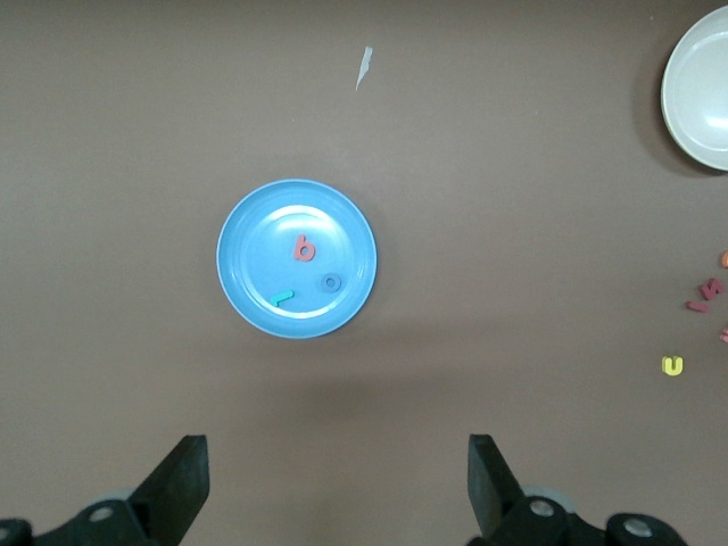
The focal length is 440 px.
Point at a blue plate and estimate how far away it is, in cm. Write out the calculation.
Pixel: (297, 249)
Endpoints: (217, 259), (375, 259)
Size in the image = 375 - 217 = 158 px
Actual size ≈ 19.6 cm
Distance from the camera = focal length * actual size / size in the image = 440 * 19.6 / 158 = 54.6 cm
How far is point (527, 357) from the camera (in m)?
0.585
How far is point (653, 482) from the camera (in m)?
0.602
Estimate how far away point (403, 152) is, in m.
0.558
